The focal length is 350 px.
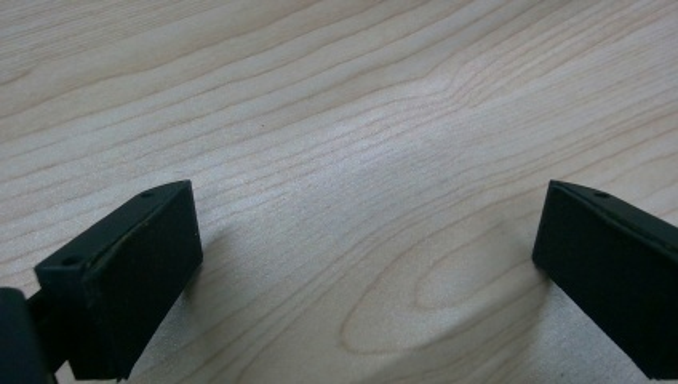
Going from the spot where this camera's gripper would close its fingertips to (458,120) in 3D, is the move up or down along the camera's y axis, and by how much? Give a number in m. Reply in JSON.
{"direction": "up", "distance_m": 0.030}

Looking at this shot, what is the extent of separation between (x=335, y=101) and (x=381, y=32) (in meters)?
0.04

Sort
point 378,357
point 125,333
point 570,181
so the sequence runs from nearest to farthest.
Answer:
point 125,333
point 378,357
point 570,181

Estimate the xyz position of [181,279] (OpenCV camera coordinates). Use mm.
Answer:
(-36, 20, 79)

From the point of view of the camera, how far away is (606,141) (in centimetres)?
11.0

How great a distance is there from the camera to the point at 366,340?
85 mm

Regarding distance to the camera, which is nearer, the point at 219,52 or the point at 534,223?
the point at 534,223

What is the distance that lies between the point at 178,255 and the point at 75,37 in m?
0.10

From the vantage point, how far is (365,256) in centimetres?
9.4

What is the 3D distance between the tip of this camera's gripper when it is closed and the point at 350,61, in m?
0.05

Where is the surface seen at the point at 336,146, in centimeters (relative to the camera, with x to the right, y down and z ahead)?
(0.0, -1.4, 10.7)

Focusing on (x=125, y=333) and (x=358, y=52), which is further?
(x=358, y=52)

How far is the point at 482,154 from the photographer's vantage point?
0.352ft

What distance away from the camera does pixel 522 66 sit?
0.12m

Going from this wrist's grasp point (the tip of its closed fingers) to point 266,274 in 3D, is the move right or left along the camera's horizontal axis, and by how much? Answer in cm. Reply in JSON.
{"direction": "left", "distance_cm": 2.9}

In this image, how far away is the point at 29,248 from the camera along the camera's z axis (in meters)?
0.09

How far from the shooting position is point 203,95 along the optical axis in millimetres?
114

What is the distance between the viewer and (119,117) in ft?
0.36

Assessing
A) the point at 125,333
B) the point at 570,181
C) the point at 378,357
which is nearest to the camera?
the point at 125,333

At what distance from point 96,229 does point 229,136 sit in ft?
0.17

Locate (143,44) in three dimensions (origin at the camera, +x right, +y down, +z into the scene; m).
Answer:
(-0.070, -0.053, 0.123)

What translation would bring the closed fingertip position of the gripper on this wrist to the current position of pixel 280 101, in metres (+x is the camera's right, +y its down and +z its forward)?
(-0.029, -0.036, 0.001)

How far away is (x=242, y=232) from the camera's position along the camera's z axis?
0.10 m

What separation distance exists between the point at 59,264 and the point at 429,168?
9.0 cm

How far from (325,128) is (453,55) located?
55 millimetres

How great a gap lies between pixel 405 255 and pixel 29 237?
4.05 inches
